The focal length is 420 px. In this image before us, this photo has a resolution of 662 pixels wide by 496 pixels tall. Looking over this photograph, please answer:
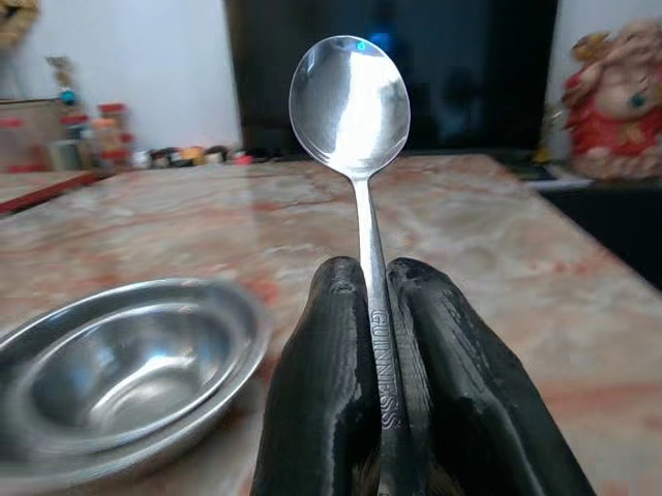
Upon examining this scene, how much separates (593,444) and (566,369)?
5.8cm

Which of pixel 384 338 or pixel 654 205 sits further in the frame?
pixel 654 205

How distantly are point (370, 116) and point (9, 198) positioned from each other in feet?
3.15

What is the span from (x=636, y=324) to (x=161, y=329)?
33.2cm

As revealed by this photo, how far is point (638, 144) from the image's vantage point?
1.23 metres

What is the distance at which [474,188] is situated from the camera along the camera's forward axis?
0.65m

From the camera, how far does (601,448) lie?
0.667 feet

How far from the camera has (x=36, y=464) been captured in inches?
7.12

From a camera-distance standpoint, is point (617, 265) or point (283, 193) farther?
point (283, 193)

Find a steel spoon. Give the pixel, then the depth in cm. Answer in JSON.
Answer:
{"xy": [352, 104], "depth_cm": 13.5}

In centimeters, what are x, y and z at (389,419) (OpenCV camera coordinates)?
(1.0, 3.1, 7.0)

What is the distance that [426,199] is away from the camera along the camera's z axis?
23.81 inches

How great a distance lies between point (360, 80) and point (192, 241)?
0.42 meters

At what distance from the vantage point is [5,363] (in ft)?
0.79

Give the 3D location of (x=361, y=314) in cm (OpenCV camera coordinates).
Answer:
(0.6, 1.3, 7.2)

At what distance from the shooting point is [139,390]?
0.809ft

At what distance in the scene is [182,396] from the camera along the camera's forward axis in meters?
0.24

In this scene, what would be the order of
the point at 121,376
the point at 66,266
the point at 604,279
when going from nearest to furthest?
the point at 121,376, the point at 604,279, the point at 66,266
